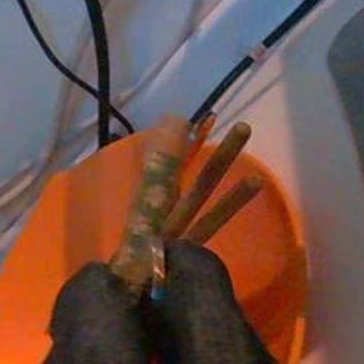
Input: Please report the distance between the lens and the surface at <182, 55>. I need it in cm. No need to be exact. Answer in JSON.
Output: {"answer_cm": 37}
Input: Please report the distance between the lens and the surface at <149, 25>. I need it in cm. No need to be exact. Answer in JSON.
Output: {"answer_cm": 36}
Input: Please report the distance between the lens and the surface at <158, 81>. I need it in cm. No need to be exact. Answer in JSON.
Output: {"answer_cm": 38}
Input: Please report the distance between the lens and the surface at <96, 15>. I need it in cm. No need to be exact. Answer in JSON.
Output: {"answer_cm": 29}
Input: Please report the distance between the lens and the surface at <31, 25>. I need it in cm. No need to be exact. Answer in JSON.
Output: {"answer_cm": 33}
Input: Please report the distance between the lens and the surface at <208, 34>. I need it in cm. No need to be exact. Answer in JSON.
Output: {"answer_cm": 36}
